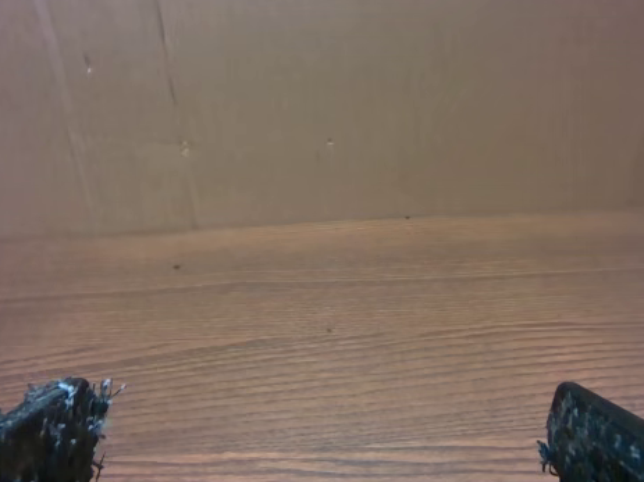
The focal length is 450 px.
Camera distance of the surface at (278, 417) in centimetres? Roughly is fine. Leave out the unit.
33
Tell me how far into the scene the surface at (188, 49) sits, measured from the camera. I need it in centimetres. Roughly is fine. Leave out the unit.
55
i need the depth for the surface at (372, 102)
I need it in centimetres. Roughly is fine. Leave out the unit.
57
What's the depth to the surface at (32, 270) in centimetres? Roughly is fine. Leave out the unit.
57
Please compute the straight-line distance between the surface at (324, 109) and the surface at (372, 102). I need it in centimetres. Roughly is fine. Leave out the unit.
6
